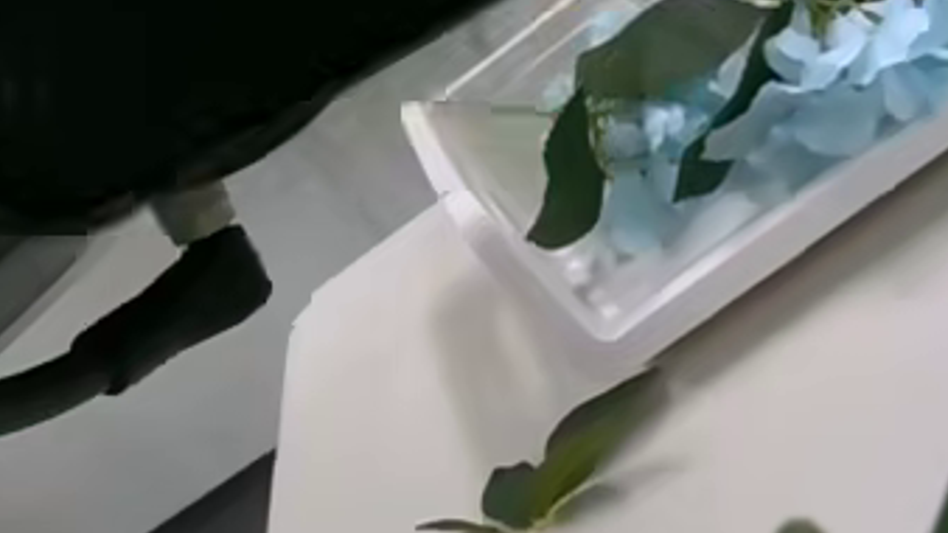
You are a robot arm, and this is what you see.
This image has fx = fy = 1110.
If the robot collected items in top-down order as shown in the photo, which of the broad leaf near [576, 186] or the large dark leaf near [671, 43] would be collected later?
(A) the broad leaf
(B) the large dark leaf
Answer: A
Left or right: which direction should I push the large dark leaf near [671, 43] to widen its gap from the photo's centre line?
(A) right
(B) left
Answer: A
